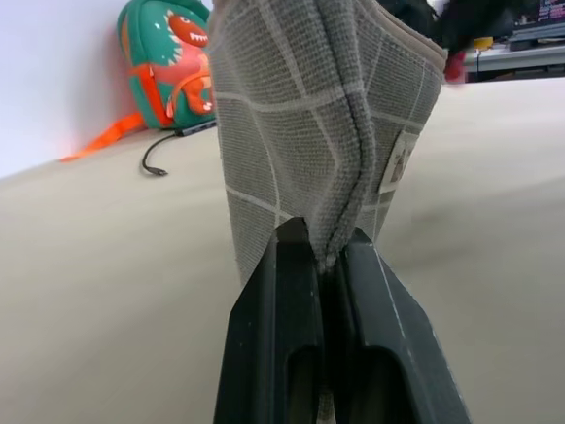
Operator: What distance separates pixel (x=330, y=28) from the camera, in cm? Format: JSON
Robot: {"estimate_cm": 6.7}
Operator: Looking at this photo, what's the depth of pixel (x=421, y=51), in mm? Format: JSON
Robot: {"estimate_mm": 125}
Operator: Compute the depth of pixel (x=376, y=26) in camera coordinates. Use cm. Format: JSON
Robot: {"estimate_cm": 9.9}
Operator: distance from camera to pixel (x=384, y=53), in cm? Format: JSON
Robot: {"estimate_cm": 11.2}
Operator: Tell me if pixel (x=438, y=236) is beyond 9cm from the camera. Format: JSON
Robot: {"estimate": true}
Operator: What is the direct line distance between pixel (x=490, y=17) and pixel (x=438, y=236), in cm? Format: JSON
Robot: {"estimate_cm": 15.0}
